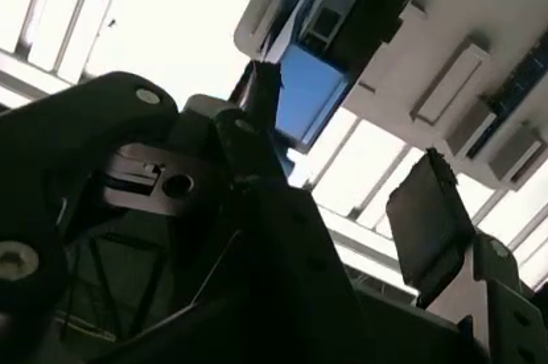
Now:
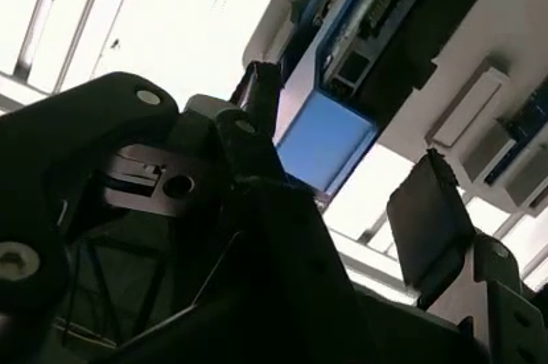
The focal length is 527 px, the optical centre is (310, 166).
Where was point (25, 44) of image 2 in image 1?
[26, 23]
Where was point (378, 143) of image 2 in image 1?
[365, 119]
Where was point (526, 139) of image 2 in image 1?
[505, 113]
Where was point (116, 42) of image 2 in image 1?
[113, 22]
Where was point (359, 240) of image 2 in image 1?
[348, 217]
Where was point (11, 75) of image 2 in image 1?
[12, 53]
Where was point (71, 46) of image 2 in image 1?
[70, 25]
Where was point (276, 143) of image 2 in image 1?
hidden
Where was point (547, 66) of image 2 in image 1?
[526, 44]
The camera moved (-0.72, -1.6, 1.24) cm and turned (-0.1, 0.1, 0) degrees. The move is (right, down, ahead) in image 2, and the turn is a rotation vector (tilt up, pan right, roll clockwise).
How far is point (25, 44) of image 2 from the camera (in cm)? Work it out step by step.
In image 1: (26, 23)
Lens distortion: small
Corrected for the turn = (26, 23) rotated by (0.1, -0.1, 0) degrees = (25, 22)
Disparity in y = 22 - 44 = -22 px
Pixels from centre = 22 - 166 = -144 px
Depth = (focal length * move down - pixels from centre * move ahead) / disparity = (527 * (-1.6) - (-144) * 1.24) / (-22) = (-843.2 - (-178.56)) / (-22) = -664.64 / (-22) = 30.2 cm
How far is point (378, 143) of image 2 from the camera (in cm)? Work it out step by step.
In image 1: (365, 119)
Lens distortion: small
Corrected for the turn = (365, 119) rotated by (0.1, -0.1, 0) degrees = (364, 118)
Disparity in y = 118 - 143 = -25 px
Pixels from centre = 118 - 166 = -48 px
Depth = (focal length * move down - pixels from centre * move ahead) / disparity = (527 * (-1.6) - (-48) * 1.24) / (-25) = (-843.2 - (-59.52)) / (-25) = -783.68 / (-25) = 31.3 cm
